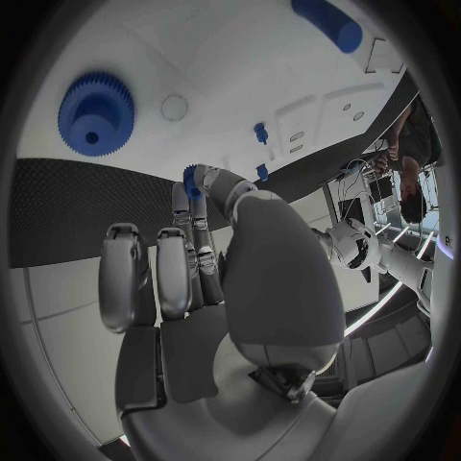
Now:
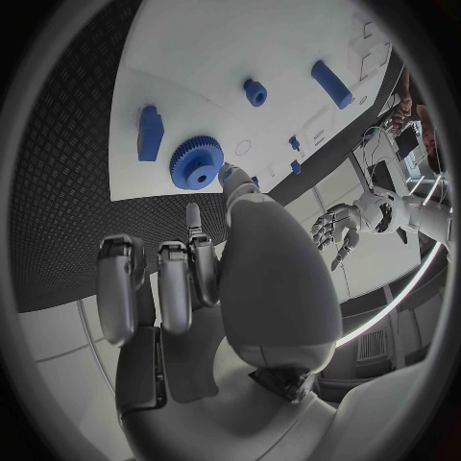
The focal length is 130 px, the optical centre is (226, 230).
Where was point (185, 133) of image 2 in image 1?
[81, 68]
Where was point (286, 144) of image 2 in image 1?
[250, 132]
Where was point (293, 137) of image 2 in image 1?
[260, 125]
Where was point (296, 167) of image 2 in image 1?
[263, 173]
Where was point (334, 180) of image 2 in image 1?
[303, 205]
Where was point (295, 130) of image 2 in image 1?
[264, 114]
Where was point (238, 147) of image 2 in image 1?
[168, 106]
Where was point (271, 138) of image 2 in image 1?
[225, 110]
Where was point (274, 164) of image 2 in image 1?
[232, 158]
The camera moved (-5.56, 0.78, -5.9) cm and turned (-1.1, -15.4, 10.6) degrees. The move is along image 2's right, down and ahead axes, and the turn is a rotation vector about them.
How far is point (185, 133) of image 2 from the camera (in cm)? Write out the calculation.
In image 1: (81, 68)
Lens distortion: too large to triangulate
Depth by eye ~ 10.3 cm
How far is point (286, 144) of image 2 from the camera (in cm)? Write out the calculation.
In image 1: (250, 132)
Lens distortion: too large to triangulate
Depth by eye ~ 19.7 cm
